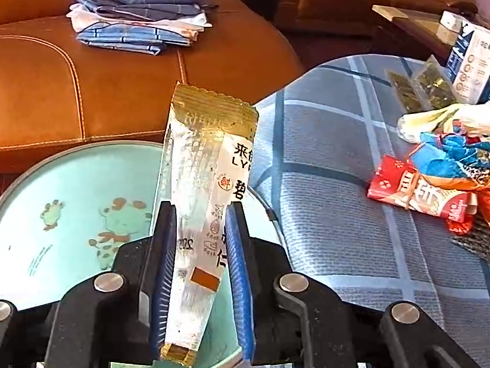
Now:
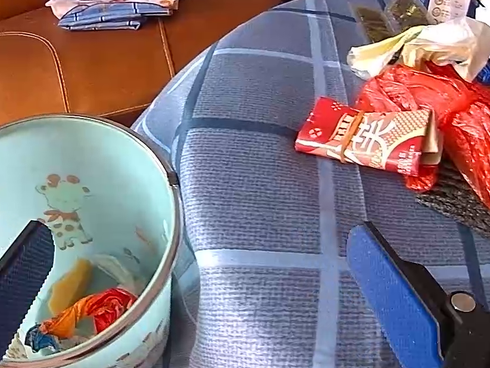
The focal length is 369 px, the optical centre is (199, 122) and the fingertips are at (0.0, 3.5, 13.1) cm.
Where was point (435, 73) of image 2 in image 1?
[471, 144]
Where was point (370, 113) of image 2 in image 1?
[424, 172]
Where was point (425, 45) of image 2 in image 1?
[466, 122]
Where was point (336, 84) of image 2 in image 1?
[384, 142]
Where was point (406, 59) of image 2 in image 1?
[446, 129]
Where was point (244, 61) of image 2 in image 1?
[313, 114]
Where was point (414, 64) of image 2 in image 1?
[454, 135]
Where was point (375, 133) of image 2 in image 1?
[432, 188]
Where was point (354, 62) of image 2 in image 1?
[403, 127]
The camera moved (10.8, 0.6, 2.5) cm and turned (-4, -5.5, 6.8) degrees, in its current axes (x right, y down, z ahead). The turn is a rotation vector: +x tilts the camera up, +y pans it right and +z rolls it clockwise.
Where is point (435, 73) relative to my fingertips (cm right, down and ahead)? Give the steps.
Same point in image 1: (471, 144)
Lens distortion: too large to triangulate
Estimated depth ≈ 24.9 cm
Right of the camera ≈ 18.9 cm
Down from the camera ≈ -4.0 cm
From the fingertips = (right, down, depth) - fingertips = (18.9, -4.0, 24.9) - (0.0, 3.5, 13.1) = (18.9, -7.5, 11.8) cm
Would closing now pinch that exact spot? no
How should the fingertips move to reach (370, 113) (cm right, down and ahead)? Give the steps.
Same point in image 1: (424, 172)
Lens distortion: too large to triangulate
Estimated depth ≈ 23.1 cm
Right of the camera ≈ 11.6 cm
Down from the camera ≈ -0.6 cm
From the fingertips = (right, down, depth) - fingertips = (11.6, -0.6, 23.1) - (0.0, 3.5, 13.1) = (11.6, -4.1, 10.0) cm
Would closing now pinch that exact spot? no
